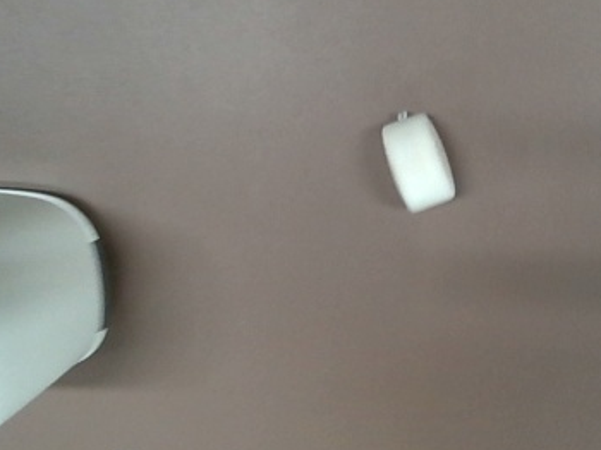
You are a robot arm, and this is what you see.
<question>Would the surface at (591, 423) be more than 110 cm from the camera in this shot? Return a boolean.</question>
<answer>False</answer>
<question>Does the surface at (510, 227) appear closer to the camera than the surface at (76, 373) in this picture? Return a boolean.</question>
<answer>True</answer>
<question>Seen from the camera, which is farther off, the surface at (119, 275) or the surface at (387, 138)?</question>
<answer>The surface at (119, 275)</answer>
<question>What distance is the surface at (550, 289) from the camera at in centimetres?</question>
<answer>Approx. 47.3 cm</answer>
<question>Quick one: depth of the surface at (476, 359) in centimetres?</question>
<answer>Approx. 49.4 cm</answer>
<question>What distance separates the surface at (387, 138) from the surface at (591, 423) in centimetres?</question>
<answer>Approx. 27.6 cm</answer>
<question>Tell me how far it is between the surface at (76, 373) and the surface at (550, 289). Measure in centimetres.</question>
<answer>Approx. 37.5 cm</answer>
